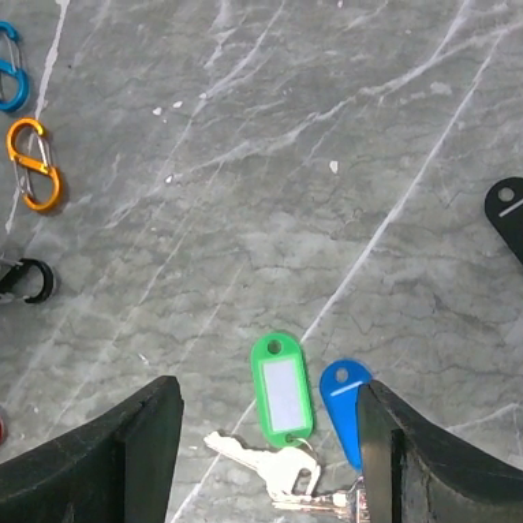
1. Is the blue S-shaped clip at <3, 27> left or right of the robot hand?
Left
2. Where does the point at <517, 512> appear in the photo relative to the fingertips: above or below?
Below
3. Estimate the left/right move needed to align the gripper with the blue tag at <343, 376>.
Right 0.026 m
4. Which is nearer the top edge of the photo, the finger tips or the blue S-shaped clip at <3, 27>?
The blue S-shaped clip at <3, 27>
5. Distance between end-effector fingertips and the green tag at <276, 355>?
0.082 m
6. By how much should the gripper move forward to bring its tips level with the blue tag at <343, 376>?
0.044 m
